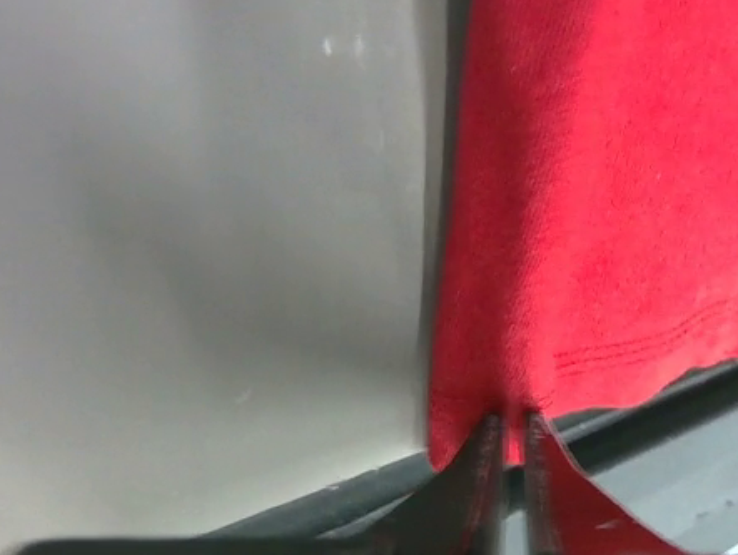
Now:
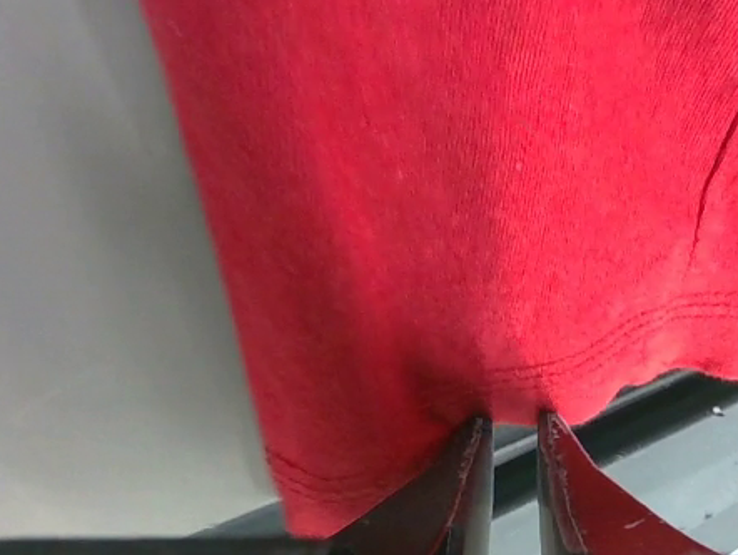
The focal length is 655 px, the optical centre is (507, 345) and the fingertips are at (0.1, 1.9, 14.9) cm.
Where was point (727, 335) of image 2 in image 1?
out of view
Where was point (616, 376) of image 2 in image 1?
[690, 356]
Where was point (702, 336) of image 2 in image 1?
out of view
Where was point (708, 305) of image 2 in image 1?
out of view
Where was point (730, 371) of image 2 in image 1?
out of view
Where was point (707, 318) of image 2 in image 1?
out of view
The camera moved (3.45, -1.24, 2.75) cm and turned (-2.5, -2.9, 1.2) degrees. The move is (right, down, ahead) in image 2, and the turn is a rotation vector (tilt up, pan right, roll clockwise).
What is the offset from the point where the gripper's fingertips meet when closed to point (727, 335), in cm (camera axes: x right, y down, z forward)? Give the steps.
Same point in image 1: out of view, so can't triangulate
Depth by eye ≈ 15.5 cm
Right of the camera = (x - centre x) * depth / focal length = (727 - 507) * 15.5 / 655 = 5.2 cm
Down from the camera = (y - centre y) * depth / focal length = (335 - 345) * 15.5 / 655 = -0.2 cm
From the fingertips = (right, down, depth) - fingertips = (5.2, -0.2, 15.5) - (0.1, 1.9, 14.9) = (5.1, -2.1, 0.6) cm
Between the fingers? no
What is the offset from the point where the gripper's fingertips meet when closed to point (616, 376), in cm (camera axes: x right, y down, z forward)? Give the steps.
Same point in image 1: (690, 356)
Lens distortion: small
Corrected for the turn = (690, 356) rotated by (2.5, 2.9, -1.2) degrees = (726, 323)
Parallax in x = 726 - 616 = 110 px
Pixels from centre = 726 - 507 = 219 px
Depth = (focal length * move right - pixels from centre * move ahead) / parallax = (655 * 3.45 - 219 * 2.75) / 110 = (2259.75 - 602.25) / 110 = 1657.5 / 110 = 15.1 cm
Right of the camera = (x - centre x) * depth / focal length = (616 - 507) * 15.1 / 655 = 2.5 cm
Down from the camera = (y - centre y) * depth / focal length = (376 - 345) * 15.1 / 655 = 0.7 cm
From the fingertips = (right, down, depth) - fingertips = (2.5, 0.7, 15.1) - (0.1, 1.9, 14.9) = (2.4, -1.2, 0.2) cm
Between the fingers? maybe
